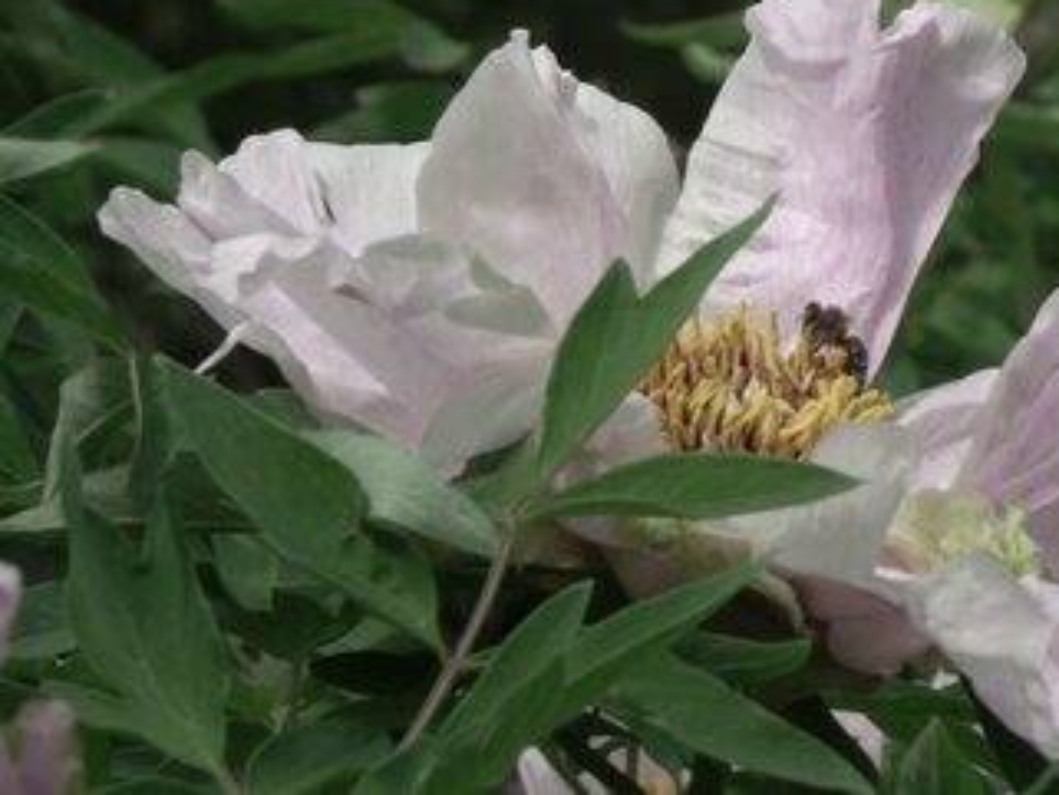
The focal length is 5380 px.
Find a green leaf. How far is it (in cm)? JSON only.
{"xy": [694, 486], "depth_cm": 79.4}
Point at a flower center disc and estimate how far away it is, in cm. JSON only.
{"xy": [760, 384], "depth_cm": 90.9}
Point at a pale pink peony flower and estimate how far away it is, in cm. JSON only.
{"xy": [569, 202], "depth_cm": 88.9}
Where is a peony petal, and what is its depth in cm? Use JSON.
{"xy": [842, 150], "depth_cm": 93.4}
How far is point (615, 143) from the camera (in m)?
0.91
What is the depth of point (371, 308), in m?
0.85
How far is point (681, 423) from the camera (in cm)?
90.0
